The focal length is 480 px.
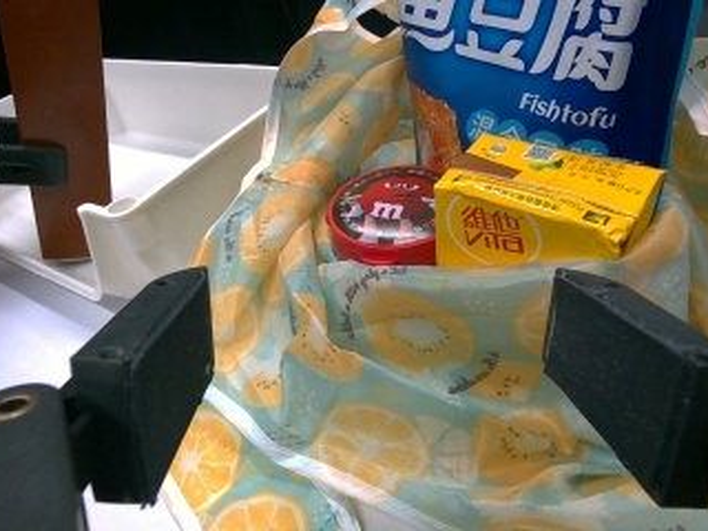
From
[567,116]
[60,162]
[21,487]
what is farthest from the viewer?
[60,162]

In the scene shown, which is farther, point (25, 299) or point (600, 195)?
point (25, 299)

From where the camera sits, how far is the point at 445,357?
193 mm

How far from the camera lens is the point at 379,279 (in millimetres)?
191

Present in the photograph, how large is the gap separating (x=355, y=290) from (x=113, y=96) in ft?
1.391

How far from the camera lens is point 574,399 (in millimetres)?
93

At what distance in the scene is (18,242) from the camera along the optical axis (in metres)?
0.383

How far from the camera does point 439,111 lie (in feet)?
0.749

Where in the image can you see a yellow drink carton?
(543, 209)

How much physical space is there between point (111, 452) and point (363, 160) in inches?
8.63

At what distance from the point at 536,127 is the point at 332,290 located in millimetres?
103

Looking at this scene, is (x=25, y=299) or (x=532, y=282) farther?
(x=25, y=299)

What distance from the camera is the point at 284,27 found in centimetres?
152.5

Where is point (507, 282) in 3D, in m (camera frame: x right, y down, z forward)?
(0.050, 0.005, 0.160)

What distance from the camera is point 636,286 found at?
15.0 cm

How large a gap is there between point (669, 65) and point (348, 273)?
130 mm

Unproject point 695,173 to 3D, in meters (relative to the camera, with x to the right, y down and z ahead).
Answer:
(0.120, -0.032, 0.173)

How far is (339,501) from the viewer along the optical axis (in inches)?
7.49
